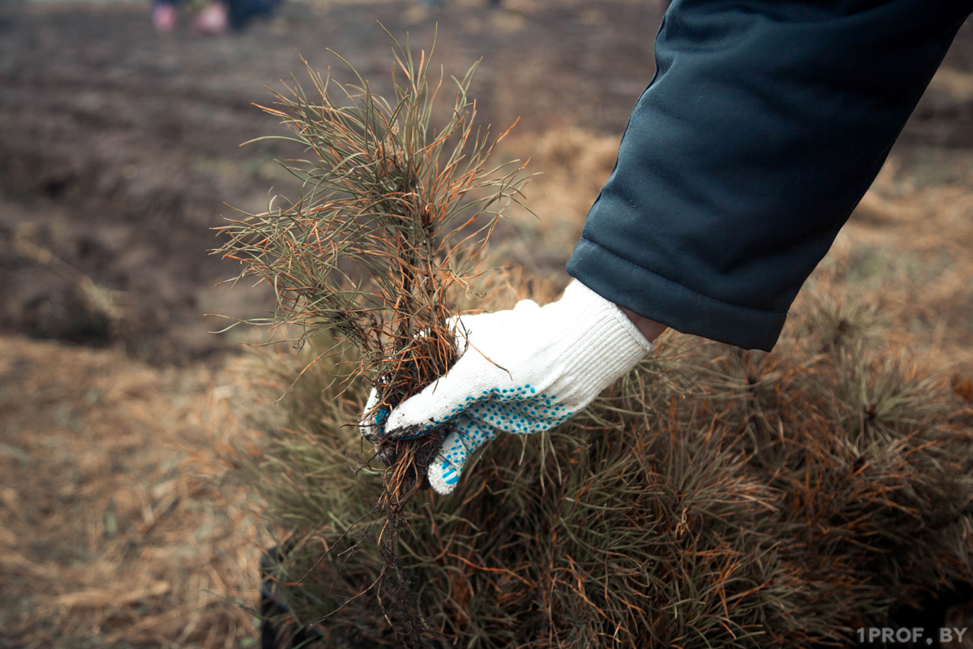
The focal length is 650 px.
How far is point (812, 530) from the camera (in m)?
0.55
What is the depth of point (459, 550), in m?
0.53
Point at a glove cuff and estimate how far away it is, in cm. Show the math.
Pixel: (608, 313)
Edges: (567, 287), (651, 352)
Span in the image = sqrt((651 - 567)^2 + (352 - 287)^2) = 106 px
Real span: about 7.0 cm
Depth = focal length * real span / span in the image = 650 * 7.0 / 106 = 42.9 cm
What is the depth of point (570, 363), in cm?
43.2
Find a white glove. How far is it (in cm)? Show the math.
Pixel: (516, 376)
Edges: (366, 438), (627, 318)
Span in the image = sqrt((627 - 366)^2 + (438 - 318)^2) = 287 px
Real span: about 19.3 cm
Depth = focal length * real span / span in the image = 650 * 19.3 / 287 = 43.7 cm
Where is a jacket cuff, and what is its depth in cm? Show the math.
Pixel: (672, 301)
Edges: (567, 262), (775, 340)
Span in the image = sqrt((775 - 567)^2 + (340 - 262)^2) = 222 px
Real span: about 14.3 cm
Depth = focal length * real span / span in the image = 650 * 14.3 / 222 = 41.9 cm
